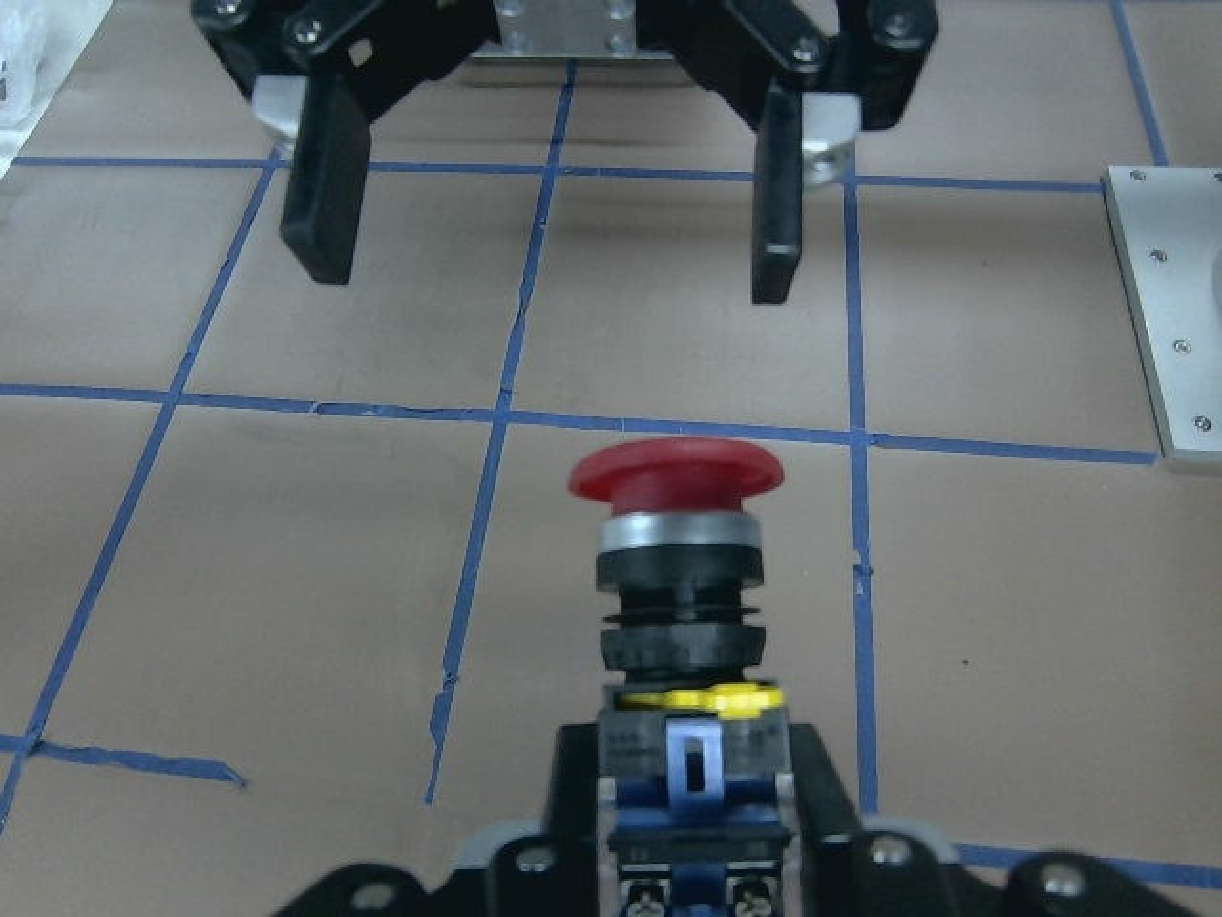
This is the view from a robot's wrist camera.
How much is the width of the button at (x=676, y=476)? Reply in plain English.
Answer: Maybe 1.2 cm.
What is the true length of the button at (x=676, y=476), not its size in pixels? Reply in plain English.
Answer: 3.6 cm.
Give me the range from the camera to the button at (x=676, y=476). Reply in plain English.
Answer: The camera is 14.4 cm from the button at (x=676, y=476).
